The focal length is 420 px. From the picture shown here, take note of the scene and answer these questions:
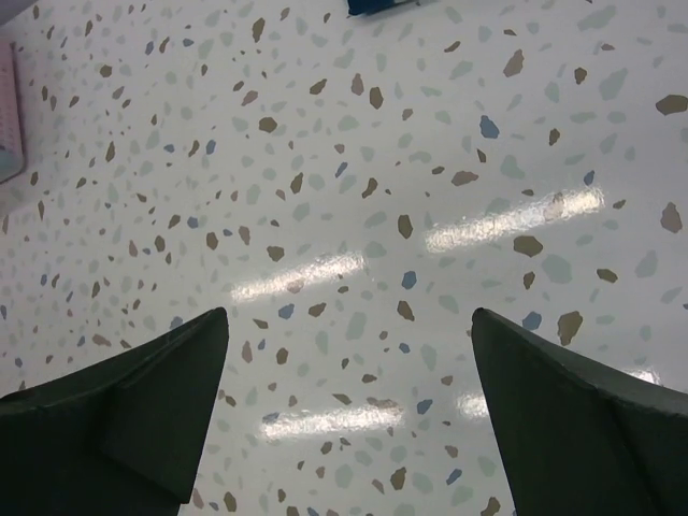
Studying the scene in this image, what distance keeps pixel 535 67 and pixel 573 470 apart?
32.9 cm

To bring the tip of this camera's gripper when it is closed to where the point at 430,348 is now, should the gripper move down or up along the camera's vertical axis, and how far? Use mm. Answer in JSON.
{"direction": "down", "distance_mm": 51}

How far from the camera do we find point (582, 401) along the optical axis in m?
0.077

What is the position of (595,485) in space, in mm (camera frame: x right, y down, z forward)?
(43, 39, 74)

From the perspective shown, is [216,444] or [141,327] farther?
[141,327]

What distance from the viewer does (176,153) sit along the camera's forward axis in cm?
45.7

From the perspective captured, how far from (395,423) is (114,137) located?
44.8cm

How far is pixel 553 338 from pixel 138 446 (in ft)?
0.980

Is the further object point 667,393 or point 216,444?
point 216,444

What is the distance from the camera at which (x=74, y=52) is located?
529 millimetres

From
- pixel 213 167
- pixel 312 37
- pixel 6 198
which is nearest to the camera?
pixel 312 37

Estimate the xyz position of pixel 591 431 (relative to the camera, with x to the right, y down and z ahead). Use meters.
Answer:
(0.042, 0.030, 0.074)

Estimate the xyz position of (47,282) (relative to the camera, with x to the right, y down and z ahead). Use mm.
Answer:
(-383, 22, 526)

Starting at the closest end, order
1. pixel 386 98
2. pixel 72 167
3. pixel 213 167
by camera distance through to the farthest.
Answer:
pixel 386 98
pixel 213 167
pixel 72 167

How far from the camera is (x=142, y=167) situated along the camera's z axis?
47.6 cm

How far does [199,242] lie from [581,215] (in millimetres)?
353

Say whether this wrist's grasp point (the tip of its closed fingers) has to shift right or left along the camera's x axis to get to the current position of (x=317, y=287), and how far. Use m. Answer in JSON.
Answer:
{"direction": "left", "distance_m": 0.030}

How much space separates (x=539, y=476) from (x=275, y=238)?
0.340 meters

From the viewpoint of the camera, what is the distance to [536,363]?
0.095 metres

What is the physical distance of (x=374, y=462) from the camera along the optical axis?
35.8 cm

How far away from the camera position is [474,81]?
0.343 m

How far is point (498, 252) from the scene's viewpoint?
33.0cm

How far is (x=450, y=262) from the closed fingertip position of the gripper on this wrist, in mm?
211

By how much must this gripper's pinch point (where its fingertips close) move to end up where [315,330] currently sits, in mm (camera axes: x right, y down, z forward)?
(-32, 42, 236)

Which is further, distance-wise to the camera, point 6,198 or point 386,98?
point 6,198

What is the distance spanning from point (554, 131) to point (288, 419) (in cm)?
33.2

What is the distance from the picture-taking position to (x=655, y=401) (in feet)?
0.218
